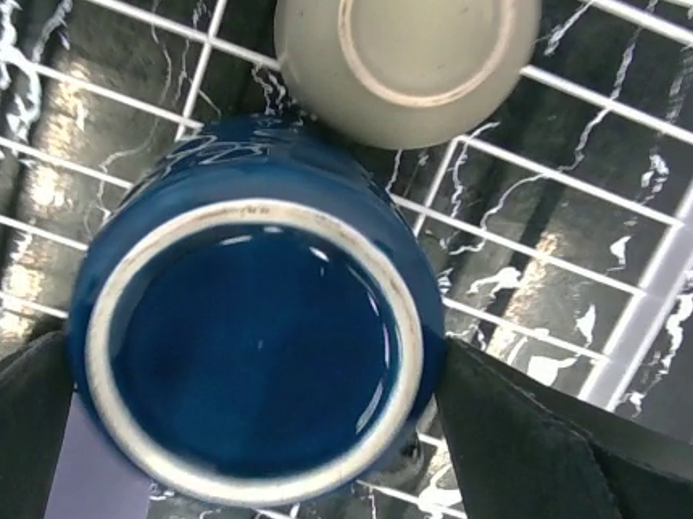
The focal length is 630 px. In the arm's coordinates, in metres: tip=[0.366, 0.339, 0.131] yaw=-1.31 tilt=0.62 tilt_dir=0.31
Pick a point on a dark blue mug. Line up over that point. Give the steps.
Dark blue mug: pixel (257, 332)
Where the gripper would land: (250, 353)
Error right in the picture ≈ 0.003 m
Error up in the picture ≈ 0.011 m
Picture right, in the arm's axes = (cos(yaw), sin(yaw)) = (cos(-1.31), sin(-1.31)) = (0.258, -0.966)
Picture up, in the arm's axes = (-sin(yaw), cos(yaw)) = (0.966, 0.258)
Move = error right × picture right + error up × picture up = 0.003 × (0.258, -0.966) + 0.011 × (0.966, 0.258) = (0.011, 0.000) m
Goal = tip + move = (0.366, 0.339) + (0.011, 0.000) = (0.377, 0.339) m
Distance to move = √(0.011² + 0.000²) = 0.011 m
Lined up before the move (within 0.02 m)? 0.011 < 0.02, so yes
